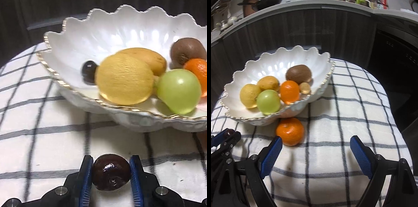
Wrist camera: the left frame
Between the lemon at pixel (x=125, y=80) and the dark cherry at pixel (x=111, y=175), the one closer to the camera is the dark cherry.
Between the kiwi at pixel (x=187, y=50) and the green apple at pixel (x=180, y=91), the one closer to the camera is the green apple.
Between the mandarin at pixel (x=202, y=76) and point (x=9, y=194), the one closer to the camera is point (x=9, y=194).
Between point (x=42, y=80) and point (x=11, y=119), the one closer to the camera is point (x=11, y=119).
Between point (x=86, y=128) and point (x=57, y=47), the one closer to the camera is point (x=86, y=128).
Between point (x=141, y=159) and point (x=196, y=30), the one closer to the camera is point (x=141, y=159).
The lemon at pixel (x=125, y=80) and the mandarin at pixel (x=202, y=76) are nine centimetres apart.
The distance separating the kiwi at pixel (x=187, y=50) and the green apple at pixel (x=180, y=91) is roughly nine centimetres.
